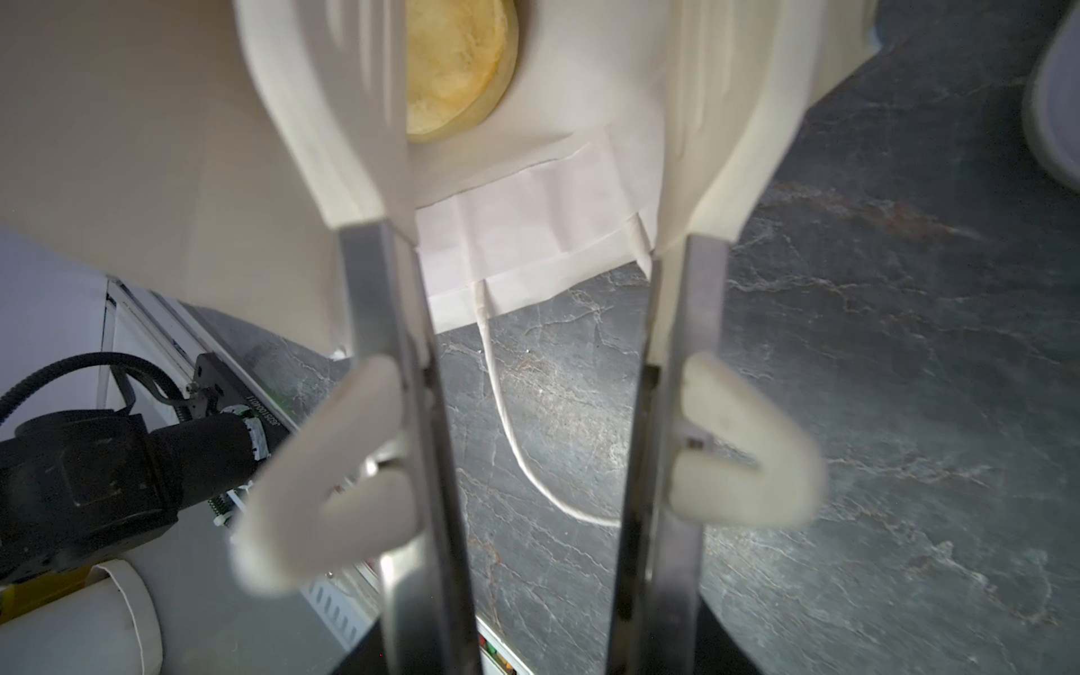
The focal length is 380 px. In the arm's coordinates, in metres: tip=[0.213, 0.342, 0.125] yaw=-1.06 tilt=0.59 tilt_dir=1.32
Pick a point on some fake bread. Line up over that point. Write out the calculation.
Fake bread: pixel (462, 58)
Going straight down, the gripper lands at: (541, 541)
Gap right in the picture ≈ -0.037 m
Gap up in the picture ≈ 0.128 m
Picture right, in the arm's axes = (cos(yaw), sin(yaw)) = (cos(-1.06), sin(-1.06)) = (0.489, -0.872)
Picture up, in the arm's axes = (-sin(yaw), cos(yaw)) = (0.872, 0.489)
Move = gap right · picture right + gap up · picture up = -0.037 · (0.489, -0.872) + 0.128 · (0.872, 0.489) = (0.094, 0.095) m
New position = tip + move = (0.213, 0.342) + (0.094, 0.095) = (0.307, 0.437) m
Length of the move = √(0.094² + 0.095²) = 0.134 m
Lined up already (within 0.02 m)? 0.134 ≥ 0.02, so no
